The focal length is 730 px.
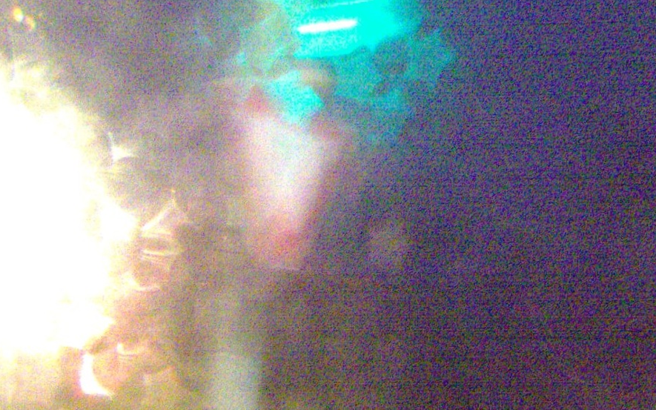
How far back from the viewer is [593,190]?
34.6 m

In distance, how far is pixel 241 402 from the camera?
8.85 metres

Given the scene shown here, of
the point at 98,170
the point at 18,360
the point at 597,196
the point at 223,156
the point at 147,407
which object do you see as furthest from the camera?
the point at 597,196

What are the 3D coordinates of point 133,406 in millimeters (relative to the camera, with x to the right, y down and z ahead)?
(-2000, 1993, 7433)

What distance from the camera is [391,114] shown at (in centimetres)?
371

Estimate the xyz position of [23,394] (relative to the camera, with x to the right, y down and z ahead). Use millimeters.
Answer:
(-3179, 1901, 7603)

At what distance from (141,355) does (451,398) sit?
49.4 feet

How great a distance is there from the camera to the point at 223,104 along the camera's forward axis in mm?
2992

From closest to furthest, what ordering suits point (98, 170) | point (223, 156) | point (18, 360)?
point (223, 156) → point (18, 360) → point (98, 170)

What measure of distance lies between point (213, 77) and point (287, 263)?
0.84 meters

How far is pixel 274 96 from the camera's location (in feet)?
10.8

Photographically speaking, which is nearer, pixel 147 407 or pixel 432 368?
pixel 147 407

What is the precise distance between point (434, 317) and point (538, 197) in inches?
311

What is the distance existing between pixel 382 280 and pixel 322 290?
0.29 m

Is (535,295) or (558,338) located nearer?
(558,338)

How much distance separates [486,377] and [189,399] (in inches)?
759

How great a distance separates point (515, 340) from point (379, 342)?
13.7 meters

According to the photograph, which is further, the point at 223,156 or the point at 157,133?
the point at 157,133

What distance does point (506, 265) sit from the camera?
3458 cm

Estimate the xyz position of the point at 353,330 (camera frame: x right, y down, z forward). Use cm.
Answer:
(69, 329, 1971)

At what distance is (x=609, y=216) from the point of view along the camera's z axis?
115 feet

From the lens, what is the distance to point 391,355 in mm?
21320

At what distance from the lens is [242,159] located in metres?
3.12
